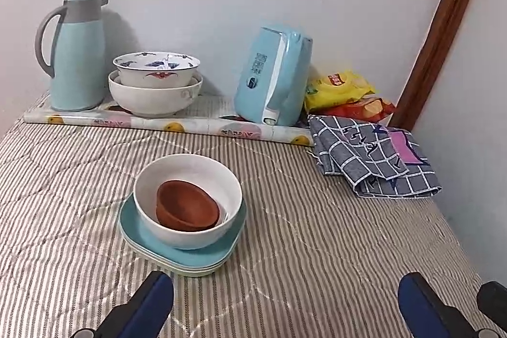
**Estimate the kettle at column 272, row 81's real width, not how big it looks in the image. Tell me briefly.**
roughly 0.130 meters

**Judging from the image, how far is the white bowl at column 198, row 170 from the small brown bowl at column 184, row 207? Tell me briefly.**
Roughly 0.058 meters.

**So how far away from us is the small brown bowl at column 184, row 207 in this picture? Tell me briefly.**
0.313 meters or so.

